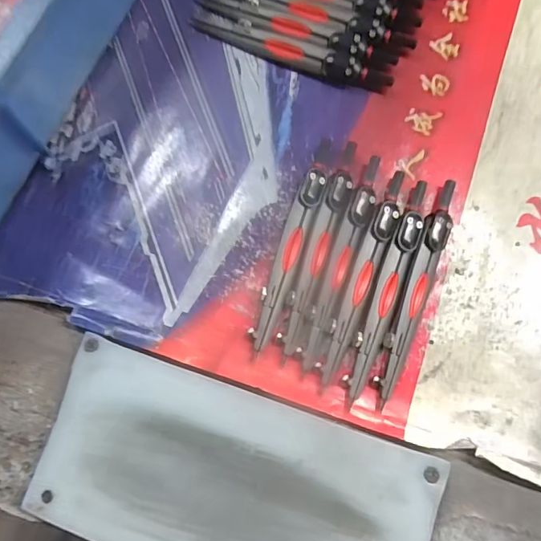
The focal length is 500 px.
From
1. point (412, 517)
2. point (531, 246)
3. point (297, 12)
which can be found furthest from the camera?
point (297, 12)

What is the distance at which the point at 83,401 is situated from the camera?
0.259 metres

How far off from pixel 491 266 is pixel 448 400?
0.260ft

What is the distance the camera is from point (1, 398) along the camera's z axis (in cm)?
26.8

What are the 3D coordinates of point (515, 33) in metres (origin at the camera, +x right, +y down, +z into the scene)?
(0.155, -0.150, 0.318)

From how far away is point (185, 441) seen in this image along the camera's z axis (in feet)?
0.841

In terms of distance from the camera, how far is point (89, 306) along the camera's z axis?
10.84 inches

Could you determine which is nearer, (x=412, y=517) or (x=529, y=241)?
(x=412, y=517)

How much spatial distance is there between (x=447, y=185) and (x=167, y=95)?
178 millimetres

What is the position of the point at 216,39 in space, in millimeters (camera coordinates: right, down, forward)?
(-34, -147, 320)

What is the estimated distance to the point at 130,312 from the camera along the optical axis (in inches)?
10.85

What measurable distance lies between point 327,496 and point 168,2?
312mm

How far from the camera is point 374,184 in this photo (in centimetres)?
28.7

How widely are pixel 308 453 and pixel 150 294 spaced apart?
0.120 meters

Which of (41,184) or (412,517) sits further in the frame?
(41,184)

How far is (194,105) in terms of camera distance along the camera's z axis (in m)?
0.311

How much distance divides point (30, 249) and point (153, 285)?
7.5 centimetres

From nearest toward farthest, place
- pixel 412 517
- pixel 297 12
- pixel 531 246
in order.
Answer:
pixel 412 517
pixel 531 246
pixel 297 12

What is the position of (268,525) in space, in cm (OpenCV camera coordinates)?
(-0.1, 12.7, 24.8)

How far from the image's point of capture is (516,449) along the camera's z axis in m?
0.258

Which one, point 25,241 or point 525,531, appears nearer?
point 525,531

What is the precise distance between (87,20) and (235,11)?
0.092 meters

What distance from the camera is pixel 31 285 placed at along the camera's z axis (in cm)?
28.1
